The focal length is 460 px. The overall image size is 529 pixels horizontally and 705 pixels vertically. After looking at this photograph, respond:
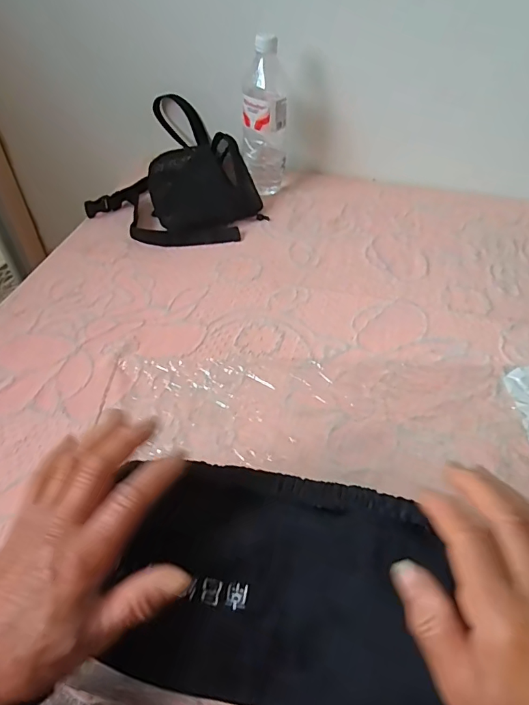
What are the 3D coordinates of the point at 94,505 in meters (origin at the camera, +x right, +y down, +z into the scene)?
(-0.096, 0.087, 0.261)

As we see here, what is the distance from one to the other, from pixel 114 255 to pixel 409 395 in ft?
1.48

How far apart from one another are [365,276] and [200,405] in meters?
0.30

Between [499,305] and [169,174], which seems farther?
[169,174]

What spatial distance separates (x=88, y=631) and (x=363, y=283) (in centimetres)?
51.1

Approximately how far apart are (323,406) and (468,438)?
0.487 feet

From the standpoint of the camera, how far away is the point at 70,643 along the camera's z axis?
0.23 meters

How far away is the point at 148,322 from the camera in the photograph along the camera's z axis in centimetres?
57.2

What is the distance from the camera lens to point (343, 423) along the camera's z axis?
0.47m

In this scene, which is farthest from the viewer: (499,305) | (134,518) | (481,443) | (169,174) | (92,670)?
(169,174)

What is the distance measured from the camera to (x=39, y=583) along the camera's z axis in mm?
237

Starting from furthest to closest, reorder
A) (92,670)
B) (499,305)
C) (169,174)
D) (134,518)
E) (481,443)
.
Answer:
(169,174) > (499,305) > (481,443) > (92,670) > (134,518)

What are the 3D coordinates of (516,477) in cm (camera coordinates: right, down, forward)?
(23.6, 11.7, 43.1)

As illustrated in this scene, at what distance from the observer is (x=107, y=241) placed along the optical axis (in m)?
0.69

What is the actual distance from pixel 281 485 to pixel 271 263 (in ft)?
1.33

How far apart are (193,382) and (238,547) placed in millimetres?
243

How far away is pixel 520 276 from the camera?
2.108 ft

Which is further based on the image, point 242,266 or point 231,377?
point 242,266

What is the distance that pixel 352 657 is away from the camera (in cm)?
26.5

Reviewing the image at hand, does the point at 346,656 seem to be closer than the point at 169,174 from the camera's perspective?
Yes

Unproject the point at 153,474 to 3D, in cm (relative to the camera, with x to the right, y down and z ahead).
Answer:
(-6.5, 7.1, 27.0)

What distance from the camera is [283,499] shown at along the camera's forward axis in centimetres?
31.2

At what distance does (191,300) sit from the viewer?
0.60 meters
